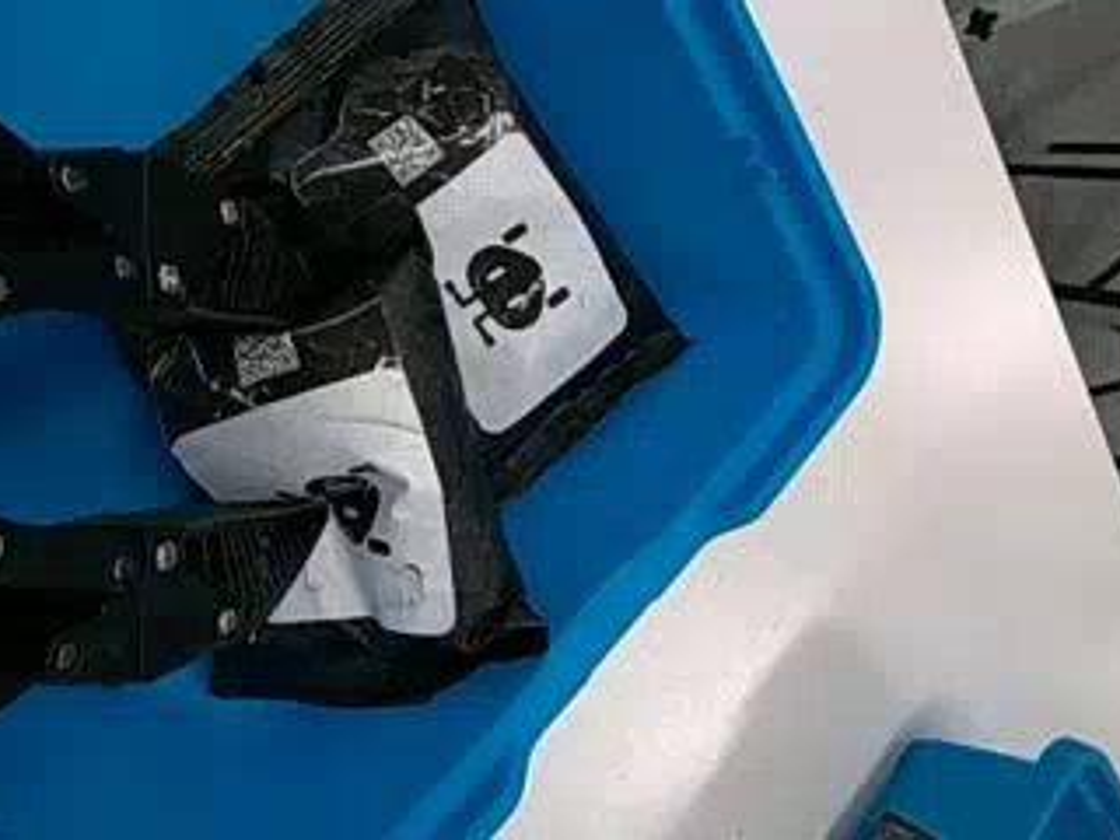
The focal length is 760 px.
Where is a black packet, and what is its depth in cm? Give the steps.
Location: (320, 411)
Edges: (274, 334), (392, 701)
Size in pixels = √((392 - 274)² + (701 - 334)²) = 386 px
Physical size ≈ 9.5 cm
Depth = focal length · physical size / size in pixels = 760 · 9.5 / 386 = 18.7 cm
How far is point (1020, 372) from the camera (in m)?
0.392
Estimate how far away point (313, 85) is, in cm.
19.2
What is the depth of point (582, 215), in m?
0.237
